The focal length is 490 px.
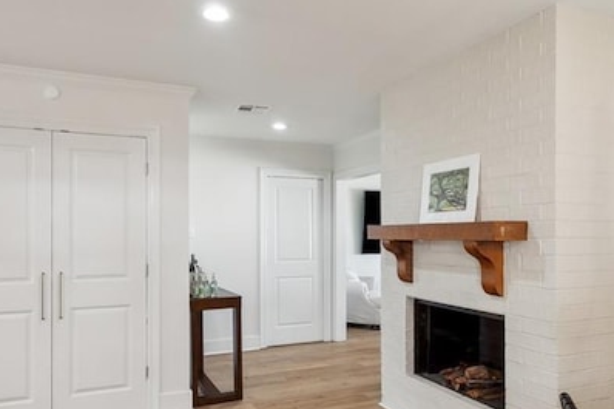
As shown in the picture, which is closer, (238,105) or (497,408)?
(497,408)

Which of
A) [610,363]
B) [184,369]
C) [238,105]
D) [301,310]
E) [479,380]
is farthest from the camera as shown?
[301,310]

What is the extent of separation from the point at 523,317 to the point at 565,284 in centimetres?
27

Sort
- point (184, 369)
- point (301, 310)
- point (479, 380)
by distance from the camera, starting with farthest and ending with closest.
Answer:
point (301, 310)
point (184, 369)
point (479, 380)

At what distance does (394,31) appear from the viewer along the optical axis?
8.92 ft

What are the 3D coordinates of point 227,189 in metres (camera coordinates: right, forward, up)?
(-0.90, 5.56, 0.16)

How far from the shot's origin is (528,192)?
2.46 metres

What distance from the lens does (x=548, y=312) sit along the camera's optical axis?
2.30 metres

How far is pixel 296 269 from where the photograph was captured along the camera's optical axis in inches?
230

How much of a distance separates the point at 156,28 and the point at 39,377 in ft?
7.72

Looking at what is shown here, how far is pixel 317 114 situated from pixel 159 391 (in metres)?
2.68

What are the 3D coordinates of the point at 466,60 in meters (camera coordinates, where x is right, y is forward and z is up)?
(0.94, 2.94, 0.83)

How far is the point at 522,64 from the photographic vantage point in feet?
8.42

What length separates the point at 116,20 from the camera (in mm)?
2583

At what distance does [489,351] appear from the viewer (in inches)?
119

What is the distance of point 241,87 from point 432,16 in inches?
63.6

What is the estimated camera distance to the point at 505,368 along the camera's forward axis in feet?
8.42

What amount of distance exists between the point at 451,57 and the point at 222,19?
1.39 metres

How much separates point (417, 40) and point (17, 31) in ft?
7.11

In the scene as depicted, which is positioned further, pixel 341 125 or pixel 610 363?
pixel 341 125

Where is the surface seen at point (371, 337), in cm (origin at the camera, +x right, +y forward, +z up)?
(84, 621, -174)

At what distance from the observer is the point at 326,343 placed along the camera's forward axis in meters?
5.82

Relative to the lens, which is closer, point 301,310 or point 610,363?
point 610,363
